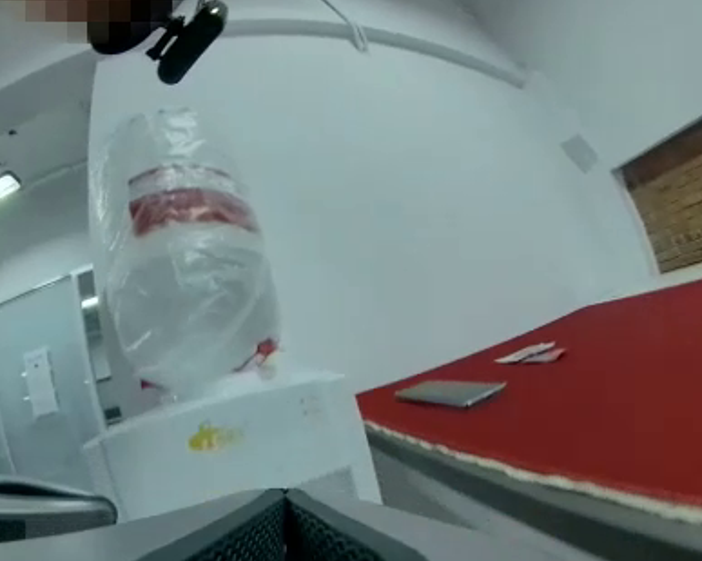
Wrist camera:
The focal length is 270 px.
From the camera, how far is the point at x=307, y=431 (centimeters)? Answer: Looks like 23.4 cm.
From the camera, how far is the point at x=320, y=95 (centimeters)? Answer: Looks like 86.5 cm.
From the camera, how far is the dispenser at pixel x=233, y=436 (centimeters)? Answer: Looks like 20.6 cm.
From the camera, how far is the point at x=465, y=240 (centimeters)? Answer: Looks like 86.6 cm.
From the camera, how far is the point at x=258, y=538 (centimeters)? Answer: Looks like 6.3 cm.
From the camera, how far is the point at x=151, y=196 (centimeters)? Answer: Looks like 28.9 cm.
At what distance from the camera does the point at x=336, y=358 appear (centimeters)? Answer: 59.3 cm from the camera.
